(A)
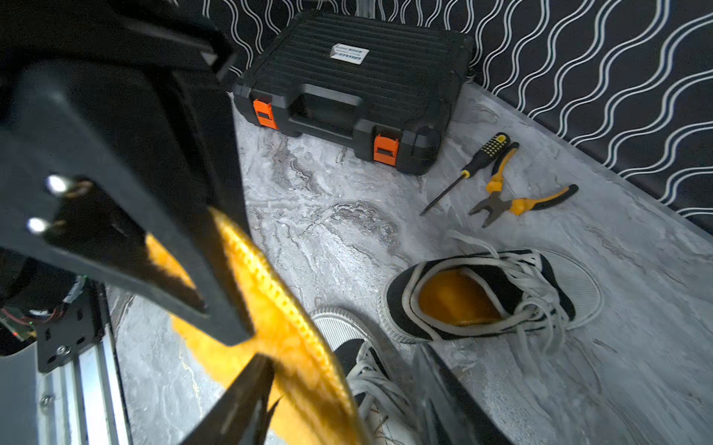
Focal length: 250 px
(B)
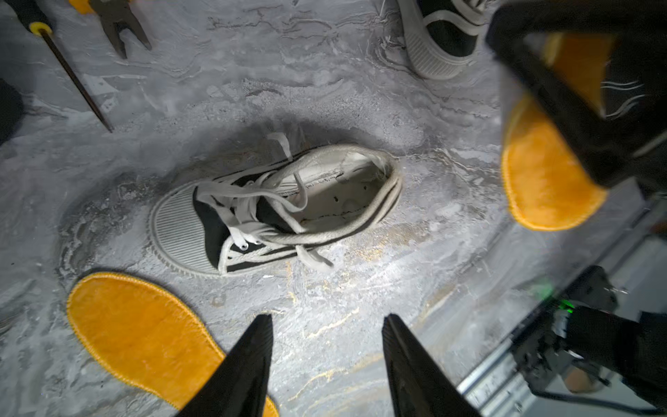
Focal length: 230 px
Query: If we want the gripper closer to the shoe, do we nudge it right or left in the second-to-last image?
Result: right
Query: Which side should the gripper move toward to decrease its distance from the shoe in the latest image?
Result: left
